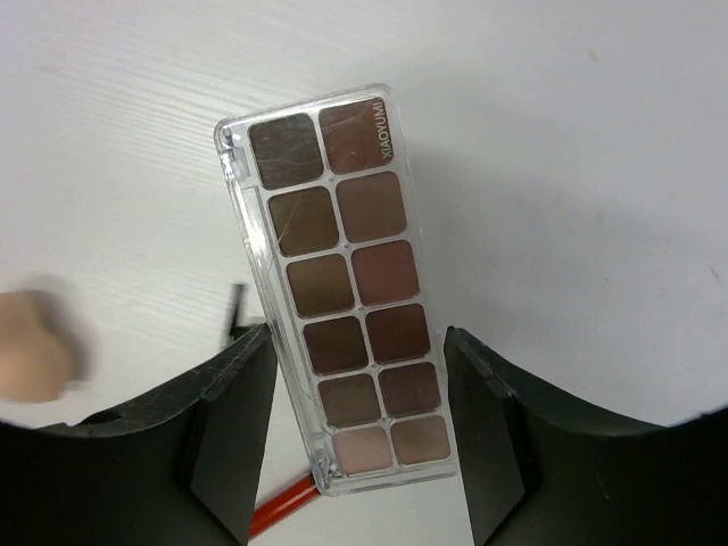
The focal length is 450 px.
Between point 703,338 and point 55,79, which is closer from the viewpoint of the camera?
point 55,79

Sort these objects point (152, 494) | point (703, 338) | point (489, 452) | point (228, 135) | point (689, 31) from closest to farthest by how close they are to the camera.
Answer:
point (152, 494) → point (489, 452) → point (228, 135) → point (689, 31) → point (703, 338)

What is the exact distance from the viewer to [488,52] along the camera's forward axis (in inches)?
7.81

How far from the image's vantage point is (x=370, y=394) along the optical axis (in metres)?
0.14

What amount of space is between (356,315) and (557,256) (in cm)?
12.4

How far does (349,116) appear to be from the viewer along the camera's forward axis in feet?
0.41

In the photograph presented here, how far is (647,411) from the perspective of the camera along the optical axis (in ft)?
0.75

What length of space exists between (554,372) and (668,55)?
0.15 meters

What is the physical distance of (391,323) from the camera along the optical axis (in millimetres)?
140

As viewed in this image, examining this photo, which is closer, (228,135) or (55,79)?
(228,135)

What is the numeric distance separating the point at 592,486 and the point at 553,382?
18.8 cm

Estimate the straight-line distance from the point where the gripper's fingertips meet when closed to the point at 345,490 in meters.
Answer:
0.06

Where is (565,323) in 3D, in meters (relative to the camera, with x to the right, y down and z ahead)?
(0.102, 0.026, 0.220)

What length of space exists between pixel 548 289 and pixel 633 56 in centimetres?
11.1

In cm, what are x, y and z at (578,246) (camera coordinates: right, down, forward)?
(10.5, -1.2, 21.4)

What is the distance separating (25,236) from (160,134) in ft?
0.28

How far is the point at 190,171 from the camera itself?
8.20 inches

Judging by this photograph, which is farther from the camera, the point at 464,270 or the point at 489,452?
the point at 464,270

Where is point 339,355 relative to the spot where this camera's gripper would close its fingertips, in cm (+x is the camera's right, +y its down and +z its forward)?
(-0.7, 0.6, -0.8)

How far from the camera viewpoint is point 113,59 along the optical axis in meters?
0.20

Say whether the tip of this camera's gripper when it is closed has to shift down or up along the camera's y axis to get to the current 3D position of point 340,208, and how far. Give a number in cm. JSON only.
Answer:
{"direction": "up", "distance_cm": 3.9}

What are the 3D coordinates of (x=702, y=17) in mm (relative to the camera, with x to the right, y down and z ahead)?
(151, -112, 195)

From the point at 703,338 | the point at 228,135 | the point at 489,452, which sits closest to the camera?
the point at 489,452

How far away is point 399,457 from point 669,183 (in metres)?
0.18

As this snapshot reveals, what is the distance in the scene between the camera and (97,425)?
0.07 m

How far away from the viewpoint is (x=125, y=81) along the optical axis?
20.1cm

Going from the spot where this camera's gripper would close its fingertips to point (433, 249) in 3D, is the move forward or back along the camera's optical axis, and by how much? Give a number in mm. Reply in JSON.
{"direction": "forward", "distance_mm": 65}
